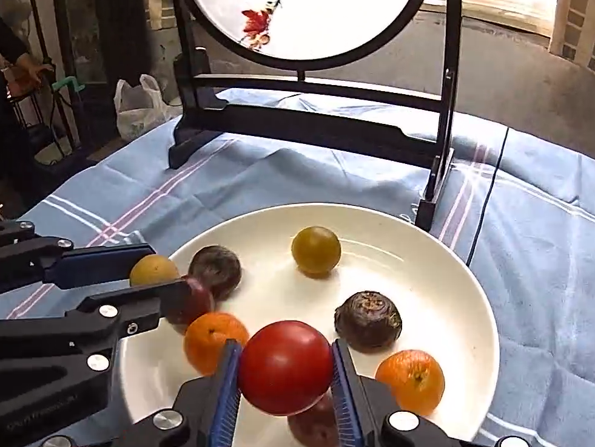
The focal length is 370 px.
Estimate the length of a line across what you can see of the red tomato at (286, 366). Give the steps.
Real span: about 3.0 cm
Edges: (282, 417), (290, 320)
Span in the image = sqrt((290 - 282)^2 + (417 - 320)^2) = 97 px
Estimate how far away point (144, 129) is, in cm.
117.2
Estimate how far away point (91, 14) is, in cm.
119.8
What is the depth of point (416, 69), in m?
0.93
